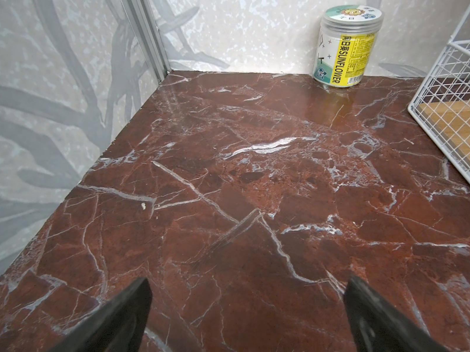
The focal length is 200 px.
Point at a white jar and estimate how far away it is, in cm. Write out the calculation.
Location: (350, 23)
Endpoints: (319, 35), (370, 52)
Apparent size = √((370 − 319)² + (52 − 35)²) = 54 px
Real size ≈ 7.9 cm
Depth = focal length × real size / apparent size = 200 × 7.9 / 54 = 29.3 cm
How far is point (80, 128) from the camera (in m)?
0.290
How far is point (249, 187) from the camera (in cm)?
22.0
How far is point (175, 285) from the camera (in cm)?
16.5
